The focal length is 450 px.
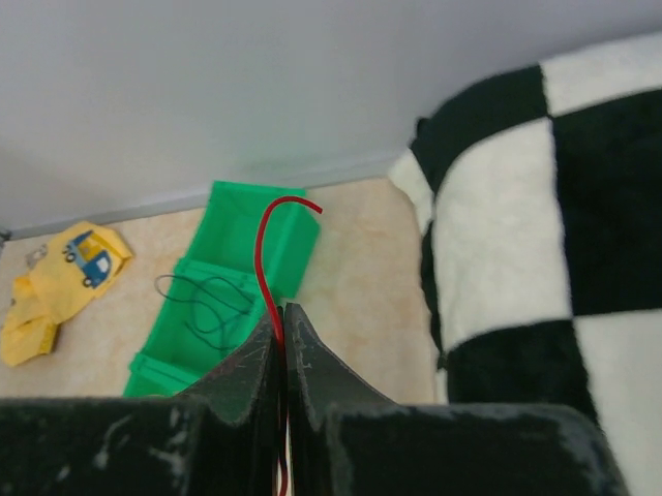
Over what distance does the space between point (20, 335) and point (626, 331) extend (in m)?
0.772

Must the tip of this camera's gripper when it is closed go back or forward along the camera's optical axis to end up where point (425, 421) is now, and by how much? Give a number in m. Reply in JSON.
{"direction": "back", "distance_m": 0.116}

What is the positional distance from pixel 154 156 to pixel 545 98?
1.633 feet

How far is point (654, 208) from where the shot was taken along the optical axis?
0.260m

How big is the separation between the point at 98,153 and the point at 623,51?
61.6 cm

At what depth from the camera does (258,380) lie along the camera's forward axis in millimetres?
83

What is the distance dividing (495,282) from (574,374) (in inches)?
2.73

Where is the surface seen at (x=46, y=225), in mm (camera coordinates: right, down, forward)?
(-545, -43, 811)

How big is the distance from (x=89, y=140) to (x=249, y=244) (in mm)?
266

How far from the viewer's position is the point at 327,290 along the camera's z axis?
53.7 centimetres

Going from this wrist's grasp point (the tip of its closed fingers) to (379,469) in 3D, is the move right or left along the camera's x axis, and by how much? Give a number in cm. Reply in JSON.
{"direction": "right", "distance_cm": 1.9}

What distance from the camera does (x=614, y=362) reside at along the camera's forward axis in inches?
9.42

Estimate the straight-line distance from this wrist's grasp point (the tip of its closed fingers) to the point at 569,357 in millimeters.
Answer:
181

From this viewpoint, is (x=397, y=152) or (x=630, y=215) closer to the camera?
(x=630, y=215)

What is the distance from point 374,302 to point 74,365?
0.455 meters

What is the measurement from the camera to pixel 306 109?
53.0cm

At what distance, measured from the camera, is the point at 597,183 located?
28.2 centimetres

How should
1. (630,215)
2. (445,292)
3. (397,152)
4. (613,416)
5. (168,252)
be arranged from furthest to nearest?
1. (168,252)
2. (397,152)
3. (445,292)
4. (630,215)
5. (613,416)

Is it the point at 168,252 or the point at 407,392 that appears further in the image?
the point at 168,252

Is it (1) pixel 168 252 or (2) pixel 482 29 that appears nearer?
(2) pixel 482 29

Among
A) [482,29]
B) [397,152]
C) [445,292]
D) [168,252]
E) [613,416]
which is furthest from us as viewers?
[168,252]

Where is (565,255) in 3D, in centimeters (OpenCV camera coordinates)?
(13.7, 0.5, 27.2)

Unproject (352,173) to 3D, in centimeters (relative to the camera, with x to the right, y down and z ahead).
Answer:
(2.7, -10.0, 60.2)

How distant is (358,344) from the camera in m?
0.494

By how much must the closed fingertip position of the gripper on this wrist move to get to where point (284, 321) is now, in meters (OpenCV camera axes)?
(0.003, -0.001, -0.025)

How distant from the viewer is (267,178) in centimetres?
65.5

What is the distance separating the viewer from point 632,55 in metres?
0.337
